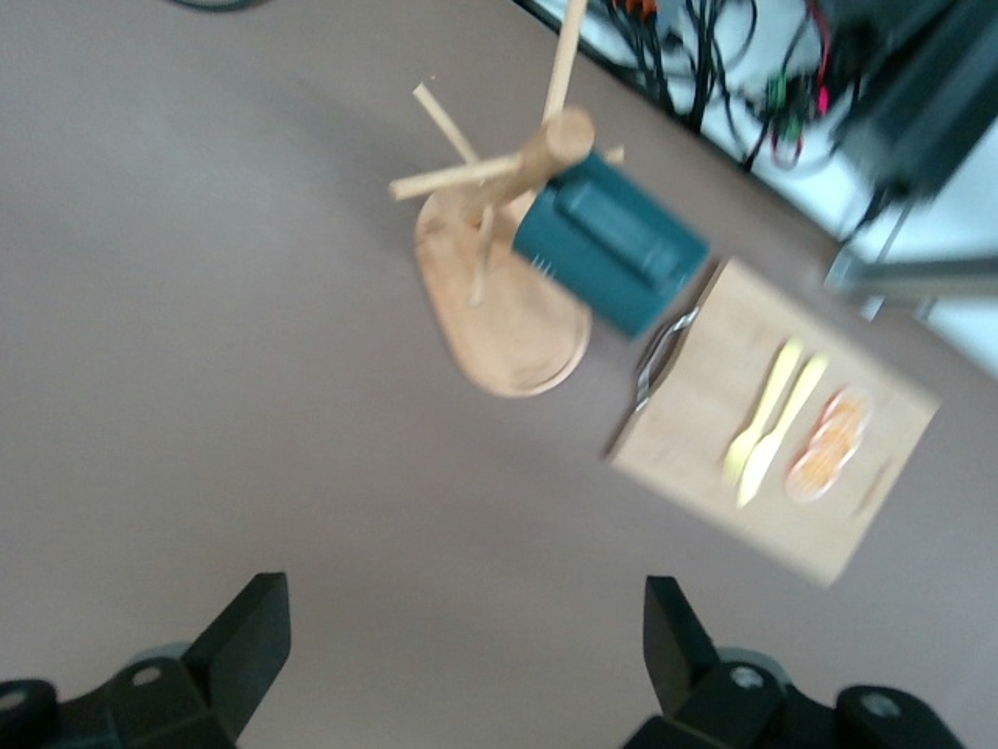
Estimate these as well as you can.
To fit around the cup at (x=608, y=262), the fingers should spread 66 millimeters.
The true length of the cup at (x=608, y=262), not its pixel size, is 94 millimeters.
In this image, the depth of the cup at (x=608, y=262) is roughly 331 millimeters.
